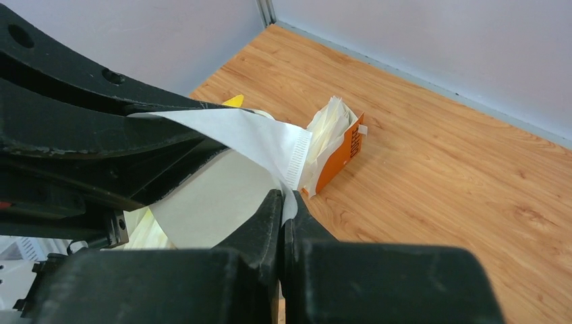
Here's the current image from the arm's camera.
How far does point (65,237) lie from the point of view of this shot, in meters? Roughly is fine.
around 0.12 meters
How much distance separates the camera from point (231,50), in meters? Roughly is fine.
around 0.86 meters
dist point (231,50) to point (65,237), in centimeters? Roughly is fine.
around 82 centimeters
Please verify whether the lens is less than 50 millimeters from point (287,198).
no
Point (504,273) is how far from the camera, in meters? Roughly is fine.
around 0.43 meters
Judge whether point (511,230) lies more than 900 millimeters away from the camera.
no
